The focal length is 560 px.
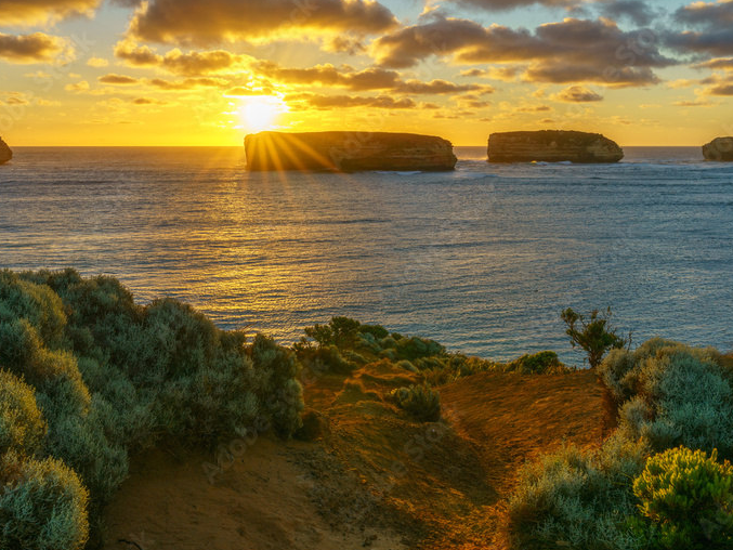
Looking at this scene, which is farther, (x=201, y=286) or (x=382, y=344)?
(x=201, y=286)

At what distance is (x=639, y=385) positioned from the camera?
7.90 meters

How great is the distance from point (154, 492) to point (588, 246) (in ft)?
123

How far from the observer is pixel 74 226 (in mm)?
44684

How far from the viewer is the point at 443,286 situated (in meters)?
27.7

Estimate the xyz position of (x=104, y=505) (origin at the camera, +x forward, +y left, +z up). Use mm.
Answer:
(5261, 2537, -2228)

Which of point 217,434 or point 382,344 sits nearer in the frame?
point 217,434

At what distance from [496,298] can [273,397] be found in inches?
729

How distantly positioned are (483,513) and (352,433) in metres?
2.34

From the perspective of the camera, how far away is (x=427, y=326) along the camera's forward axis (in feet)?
72.0

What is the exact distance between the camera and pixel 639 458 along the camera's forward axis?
5.77 meters

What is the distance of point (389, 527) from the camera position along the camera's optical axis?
6984 millimetres

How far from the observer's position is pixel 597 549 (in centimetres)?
478

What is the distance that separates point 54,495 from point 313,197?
72246mm

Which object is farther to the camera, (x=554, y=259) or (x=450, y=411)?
(x=554, y=259)

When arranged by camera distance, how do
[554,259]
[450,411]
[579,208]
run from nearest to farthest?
[450,411] → [554,259] → [579,208]

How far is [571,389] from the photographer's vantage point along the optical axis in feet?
39.4

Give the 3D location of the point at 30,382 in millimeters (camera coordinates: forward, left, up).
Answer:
(5510, 3456, -1112)

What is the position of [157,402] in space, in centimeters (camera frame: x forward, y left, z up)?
(662, 254, -154)

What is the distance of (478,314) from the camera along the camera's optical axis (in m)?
23.2

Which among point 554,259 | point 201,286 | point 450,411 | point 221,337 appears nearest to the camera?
point 221,337

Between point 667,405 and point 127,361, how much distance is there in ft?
22.1

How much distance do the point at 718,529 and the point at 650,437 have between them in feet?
6.30
